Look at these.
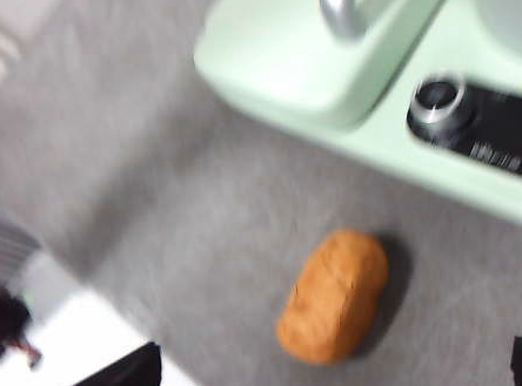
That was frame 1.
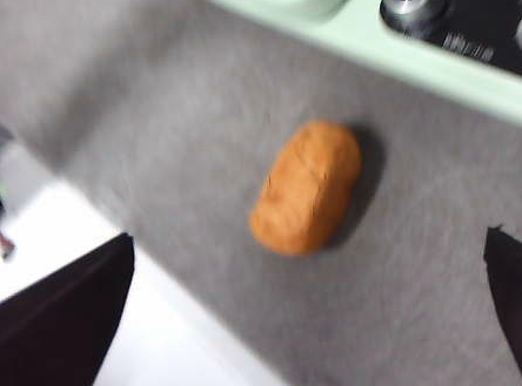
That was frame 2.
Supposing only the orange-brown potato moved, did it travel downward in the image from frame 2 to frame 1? yes
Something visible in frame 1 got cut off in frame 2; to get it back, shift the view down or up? up
